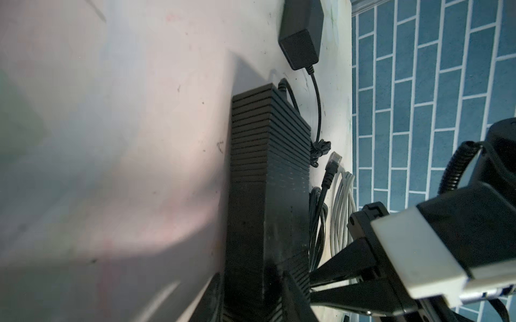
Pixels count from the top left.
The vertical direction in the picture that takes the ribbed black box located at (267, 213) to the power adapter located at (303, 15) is up.
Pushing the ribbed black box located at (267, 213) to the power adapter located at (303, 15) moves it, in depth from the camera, farther
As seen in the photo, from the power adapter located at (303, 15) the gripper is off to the left.
